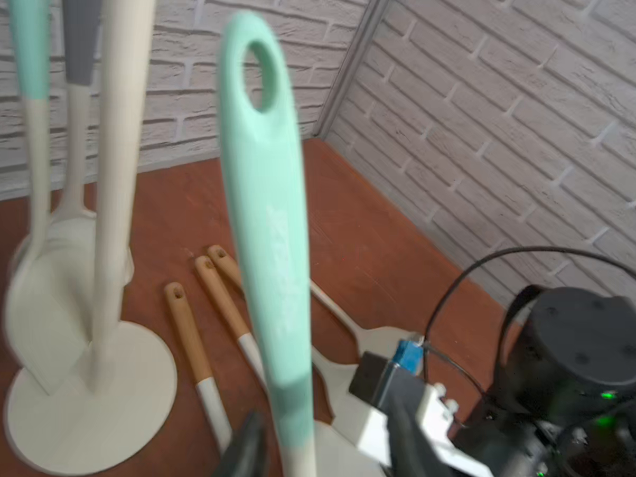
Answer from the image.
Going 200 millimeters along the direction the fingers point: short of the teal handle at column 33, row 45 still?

No.

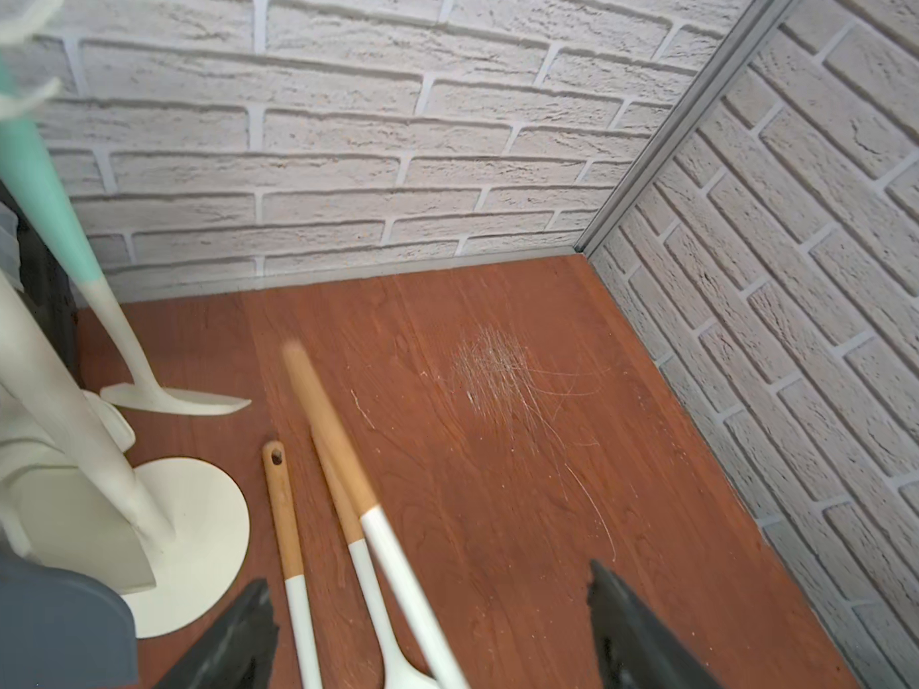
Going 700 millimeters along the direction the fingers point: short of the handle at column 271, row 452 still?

No.

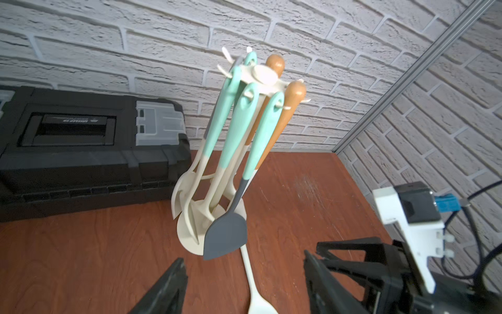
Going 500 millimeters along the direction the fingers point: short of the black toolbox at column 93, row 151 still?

No.

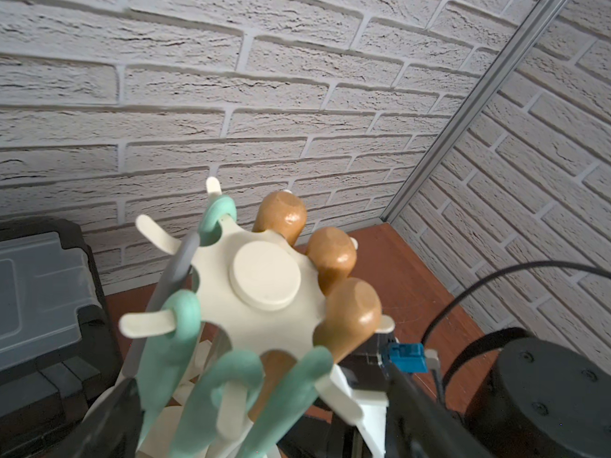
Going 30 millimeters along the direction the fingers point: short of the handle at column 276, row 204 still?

Yes.

